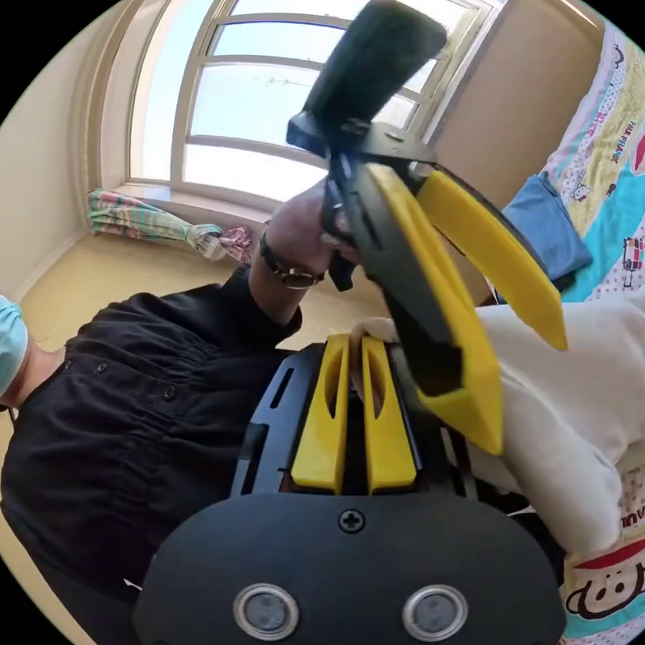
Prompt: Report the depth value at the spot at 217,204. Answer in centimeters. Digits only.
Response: 135.8

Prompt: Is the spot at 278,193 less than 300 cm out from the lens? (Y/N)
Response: Y

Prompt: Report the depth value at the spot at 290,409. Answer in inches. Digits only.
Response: 3.1

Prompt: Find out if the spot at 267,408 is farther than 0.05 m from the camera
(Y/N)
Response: Y

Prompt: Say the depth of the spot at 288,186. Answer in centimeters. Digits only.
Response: 128.3

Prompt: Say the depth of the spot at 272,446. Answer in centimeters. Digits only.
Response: 6.6

